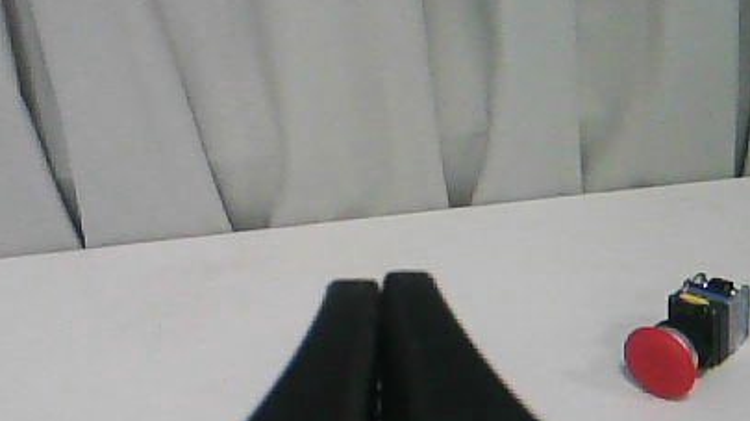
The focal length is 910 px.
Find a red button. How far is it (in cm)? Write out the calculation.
Position in the image: (663, 364)
Endpoints: (626, 362), (697, 362)
Size in pixels = 697 - 626 = 71 px
Actual size ≈ 3.9 cm
Depth = focal length × actual size / size in pixels = 910 × 3.9 / 71 = 50.0 cm
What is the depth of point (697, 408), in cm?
48.7
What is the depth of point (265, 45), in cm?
65.5
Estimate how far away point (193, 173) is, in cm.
68.5
